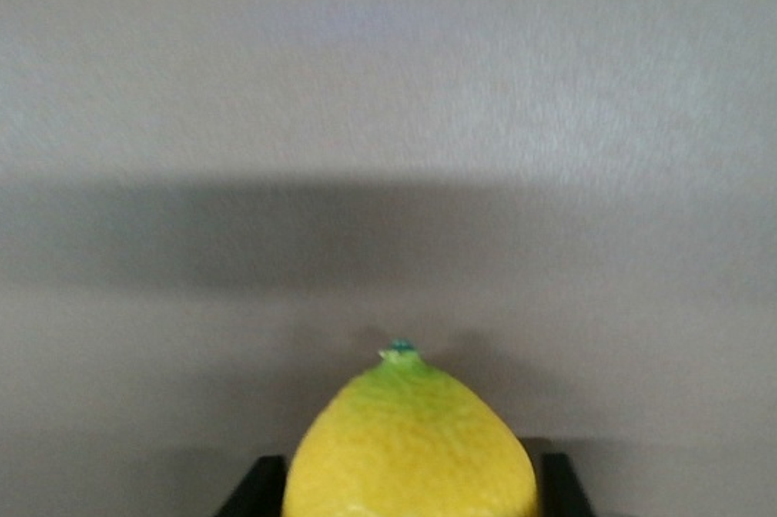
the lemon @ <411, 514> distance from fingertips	6 cm
